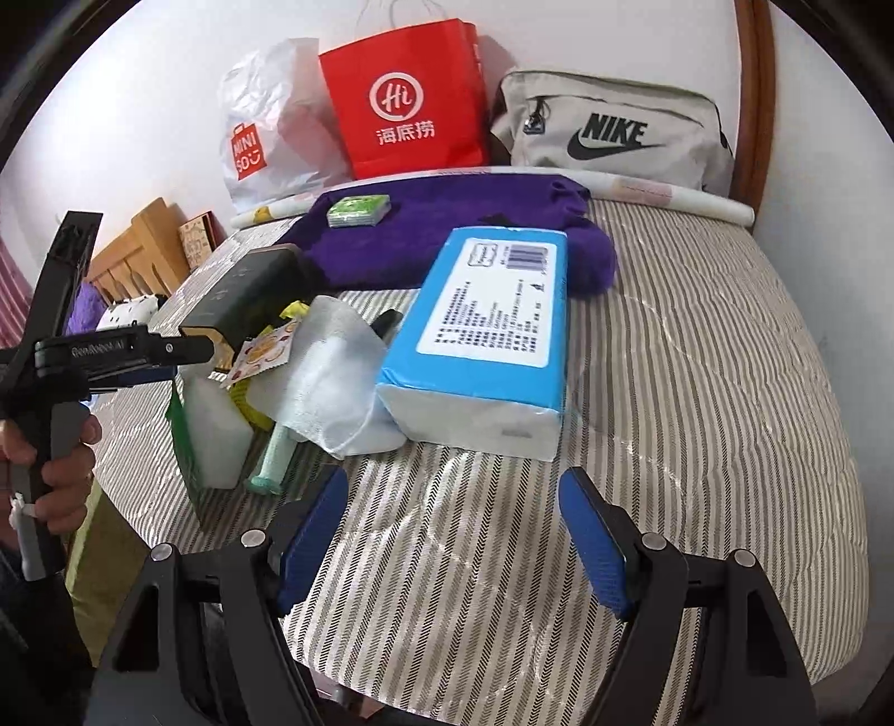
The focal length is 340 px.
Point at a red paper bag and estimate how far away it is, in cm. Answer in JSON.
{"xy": [405, 89], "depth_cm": 36.8}
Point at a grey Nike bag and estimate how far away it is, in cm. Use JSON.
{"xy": [560, 119], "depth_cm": 35.1}
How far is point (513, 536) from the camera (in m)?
0.163
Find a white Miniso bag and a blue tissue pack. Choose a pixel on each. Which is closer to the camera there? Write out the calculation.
White Miniso bag: at (280, 149), depth ≈ 41.6 cm
Blue tissue pack: at (473, 369), depth ≈ 15.7 cm
Depths: 15.7 < 41.6
Closer: blue tissue pack
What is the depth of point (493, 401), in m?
0.148
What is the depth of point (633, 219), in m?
0.349
